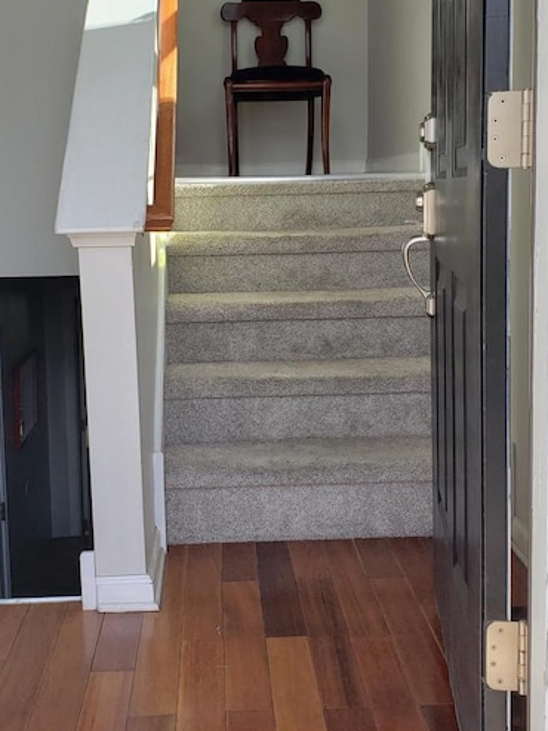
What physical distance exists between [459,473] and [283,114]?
421 cm

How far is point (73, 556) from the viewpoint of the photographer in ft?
23.1

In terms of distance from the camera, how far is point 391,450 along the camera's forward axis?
2.89 meters

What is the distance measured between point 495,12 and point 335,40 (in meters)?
4.42

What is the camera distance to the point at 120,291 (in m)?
2.25

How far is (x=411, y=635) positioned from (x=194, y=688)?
1.70ft

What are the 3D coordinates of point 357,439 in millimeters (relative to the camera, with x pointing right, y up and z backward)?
(259, -226, -3004)

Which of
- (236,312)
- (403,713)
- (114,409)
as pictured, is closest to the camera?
(403,713)

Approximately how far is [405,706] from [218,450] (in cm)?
112

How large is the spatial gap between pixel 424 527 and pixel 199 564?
2.14 feet

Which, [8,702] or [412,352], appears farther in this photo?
[412,352]

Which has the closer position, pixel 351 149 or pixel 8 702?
pixel 8 702

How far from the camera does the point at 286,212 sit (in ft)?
12.1

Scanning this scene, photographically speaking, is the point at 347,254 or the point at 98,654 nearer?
the point at 98,654

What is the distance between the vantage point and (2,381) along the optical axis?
220 inches

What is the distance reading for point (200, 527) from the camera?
280 centimetres

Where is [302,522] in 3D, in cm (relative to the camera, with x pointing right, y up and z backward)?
(8, -45, -280)

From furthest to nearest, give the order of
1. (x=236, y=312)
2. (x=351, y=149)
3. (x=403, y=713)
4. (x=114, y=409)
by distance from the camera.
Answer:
1. (x=351, y=149)
2. (x=236, y=312)
3. (x=114, y=409)
4. (x=403, y=713)

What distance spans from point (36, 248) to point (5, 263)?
13 cm

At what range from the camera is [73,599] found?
8.09 feet

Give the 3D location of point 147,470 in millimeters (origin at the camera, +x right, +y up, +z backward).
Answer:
(-335, -275, -2577)

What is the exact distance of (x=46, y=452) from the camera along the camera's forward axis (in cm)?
726

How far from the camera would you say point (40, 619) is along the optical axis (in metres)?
2.38
